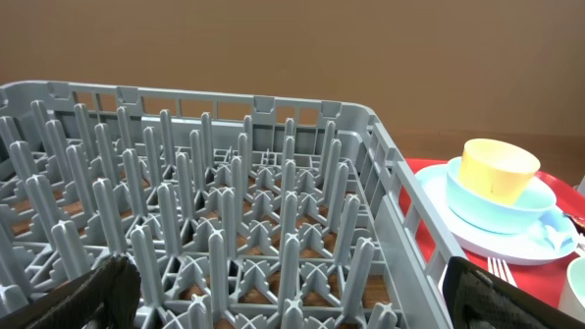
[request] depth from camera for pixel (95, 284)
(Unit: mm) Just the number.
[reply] 76
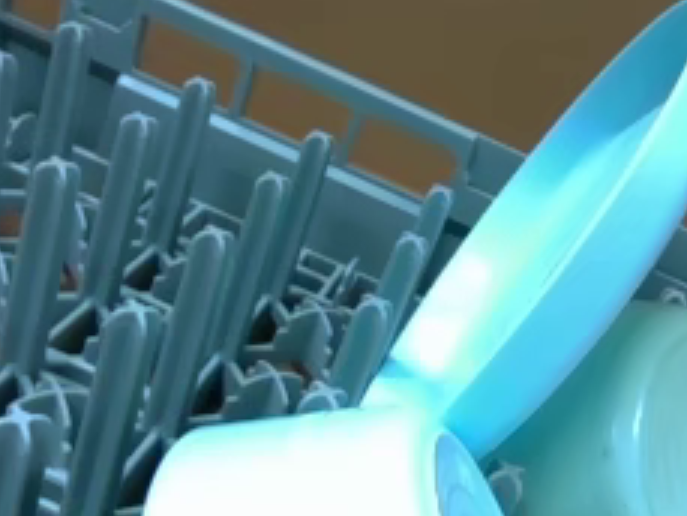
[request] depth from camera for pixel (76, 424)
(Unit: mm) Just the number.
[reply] 333
